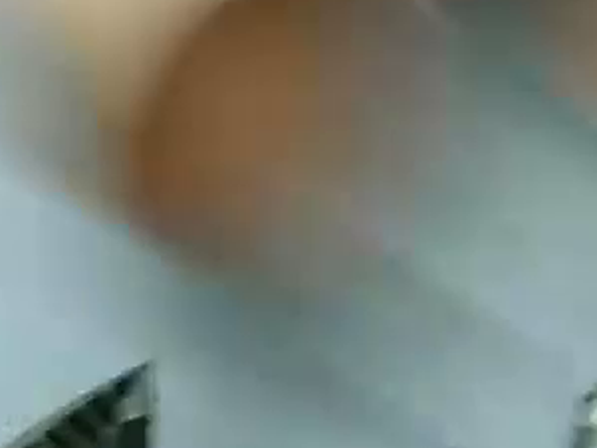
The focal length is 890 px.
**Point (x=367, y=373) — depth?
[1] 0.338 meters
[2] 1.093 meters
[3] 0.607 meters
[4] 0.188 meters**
1

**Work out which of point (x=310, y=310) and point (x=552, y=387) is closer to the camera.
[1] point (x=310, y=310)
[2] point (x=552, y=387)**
2

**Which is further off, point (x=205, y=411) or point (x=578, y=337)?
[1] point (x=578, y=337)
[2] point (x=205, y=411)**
2

